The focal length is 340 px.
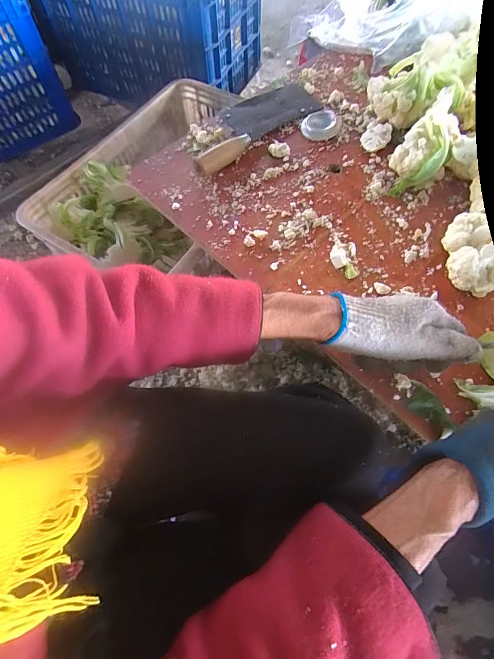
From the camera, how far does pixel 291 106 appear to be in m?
0.554

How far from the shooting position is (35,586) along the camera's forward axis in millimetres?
128

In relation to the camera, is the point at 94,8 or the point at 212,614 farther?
the point at 94,8

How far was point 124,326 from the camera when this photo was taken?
265mm

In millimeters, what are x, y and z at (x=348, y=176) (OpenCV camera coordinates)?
(150, -225, 496)

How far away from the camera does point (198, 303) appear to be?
0.918 feet

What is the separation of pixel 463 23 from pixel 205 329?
0.641 metres

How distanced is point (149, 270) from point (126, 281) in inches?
0.90

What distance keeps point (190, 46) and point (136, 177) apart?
1.519 ft

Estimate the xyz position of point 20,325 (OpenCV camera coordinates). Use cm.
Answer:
(-14.2, -0.2, 21.2)

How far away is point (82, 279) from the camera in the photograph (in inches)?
9.85

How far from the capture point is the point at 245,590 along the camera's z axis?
0.238 meters

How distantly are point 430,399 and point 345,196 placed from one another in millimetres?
294

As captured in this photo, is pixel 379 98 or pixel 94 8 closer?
pixel 379 98

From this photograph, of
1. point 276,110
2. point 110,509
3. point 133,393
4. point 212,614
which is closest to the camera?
point 212,614

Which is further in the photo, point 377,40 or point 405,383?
point 377,40

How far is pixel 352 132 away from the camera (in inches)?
21.01

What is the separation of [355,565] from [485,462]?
0.383 ft

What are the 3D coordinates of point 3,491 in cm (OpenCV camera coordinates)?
(-10.1, 6.7, 14.0)

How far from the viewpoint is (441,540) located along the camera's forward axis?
228 mm

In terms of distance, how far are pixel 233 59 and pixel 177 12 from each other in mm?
186

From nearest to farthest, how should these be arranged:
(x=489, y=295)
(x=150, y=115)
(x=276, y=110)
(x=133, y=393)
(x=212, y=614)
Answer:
(x=212, y=614), (x=133, y=393), (x=489, y=295), (x=276, y=110), (x=150, y=115)

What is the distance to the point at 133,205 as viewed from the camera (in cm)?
68.4
